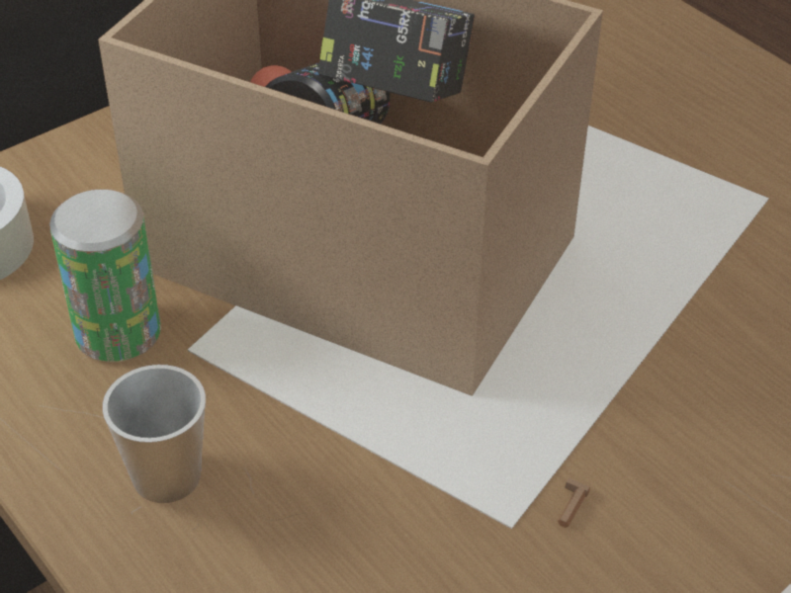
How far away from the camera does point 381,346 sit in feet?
3.470

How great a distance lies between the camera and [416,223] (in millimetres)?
955

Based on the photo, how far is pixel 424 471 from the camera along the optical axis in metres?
0.994

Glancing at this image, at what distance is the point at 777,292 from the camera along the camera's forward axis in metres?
1.129

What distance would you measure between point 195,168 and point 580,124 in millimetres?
292

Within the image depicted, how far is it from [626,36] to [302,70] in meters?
0.467

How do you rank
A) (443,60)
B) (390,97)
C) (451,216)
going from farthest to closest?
1. (390,97)
2. (443,60)
3. (451,216)

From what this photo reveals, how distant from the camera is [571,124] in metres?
1.042

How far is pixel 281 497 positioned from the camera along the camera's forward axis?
979mm

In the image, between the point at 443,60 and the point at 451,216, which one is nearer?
the point at 451,216

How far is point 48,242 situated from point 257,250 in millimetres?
215

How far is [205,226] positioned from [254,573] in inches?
10.85

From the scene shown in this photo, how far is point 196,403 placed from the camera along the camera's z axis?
958mm

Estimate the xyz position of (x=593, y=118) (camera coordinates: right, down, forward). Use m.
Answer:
(0.182, -0.164, 1.291)

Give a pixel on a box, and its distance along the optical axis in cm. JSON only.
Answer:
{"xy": [396, 46], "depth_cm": 100.1}

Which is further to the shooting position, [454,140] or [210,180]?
[454,140]

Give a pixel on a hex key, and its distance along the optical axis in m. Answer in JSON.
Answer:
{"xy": [573, 501], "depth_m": 0.969}

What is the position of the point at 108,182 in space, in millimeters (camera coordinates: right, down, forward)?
(-249, -99, 1221)

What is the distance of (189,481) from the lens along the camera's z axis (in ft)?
3.178
